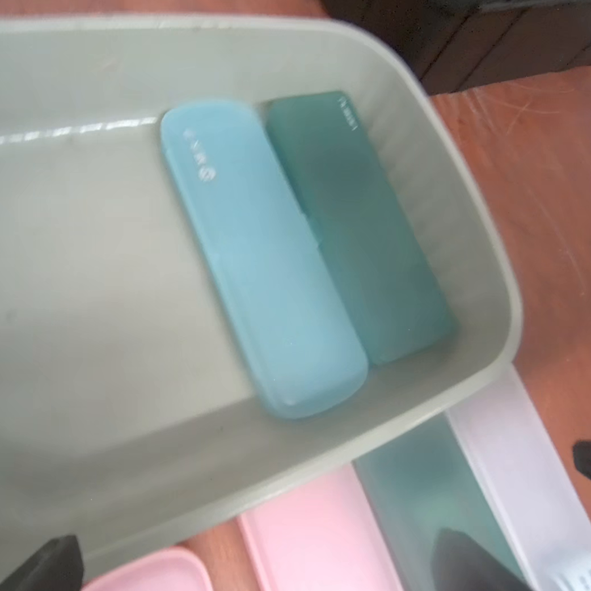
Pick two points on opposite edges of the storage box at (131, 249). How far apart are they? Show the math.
Actual size ≈ 25.7 cm
Edges: (74, 17), (201, 530)
Apparent size = √((201 − 74)² + (530 − 17)²) = 528 px
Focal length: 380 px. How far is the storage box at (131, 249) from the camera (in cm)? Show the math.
Distance from the camera = focal length × actual size / apparent size = 380 × 25.7 / 528 = 18.5 cm
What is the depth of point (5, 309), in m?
0.212
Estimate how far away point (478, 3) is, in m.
0.254
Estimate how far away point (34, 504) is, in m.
0.188
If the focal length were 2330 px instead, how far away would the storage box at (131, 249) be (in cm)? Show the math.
Distance from the camera = focal length × actual size / apparent size = 2330 × 25.7 / 528 = 113.4 cm
